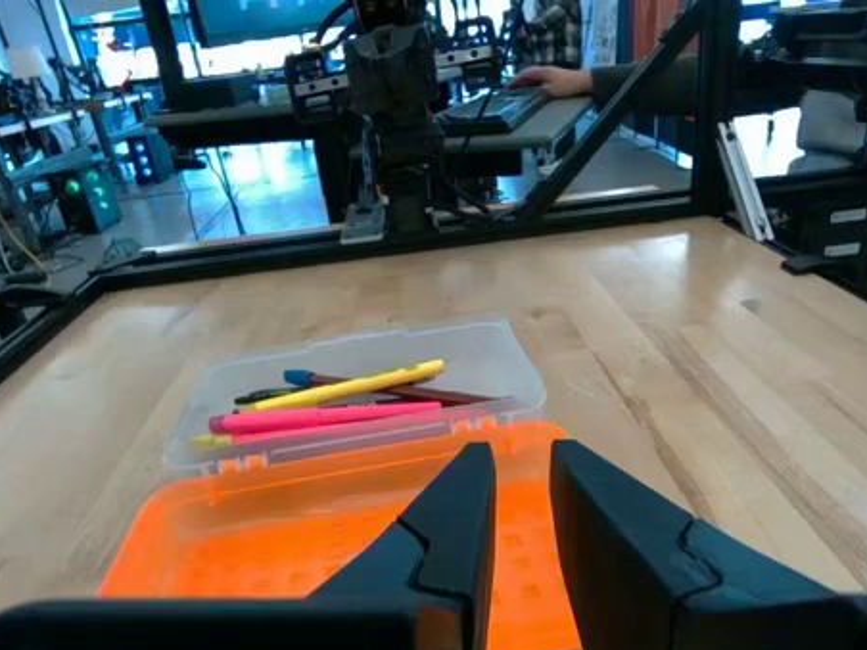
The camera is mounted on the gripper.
Operator: The yellow highlighter at (307, 399), left or right of the fingertips, and how much?
Robot: 4.2 in to the left
Operator: Report the distance the pink highlighter at (248, 422) lies ahead of the fingertips along the gripper's heading.
Robot: about 9.3 in
Operator: How should I move, left or right, to get my gripper in line with the pink highlighter at (248, 422)?
Robot: left
Operator: Forward gap along the gripper's pointing direction between gripper tips and the yellow highlighter at (307, 399)?
Robot: about 10.4 in
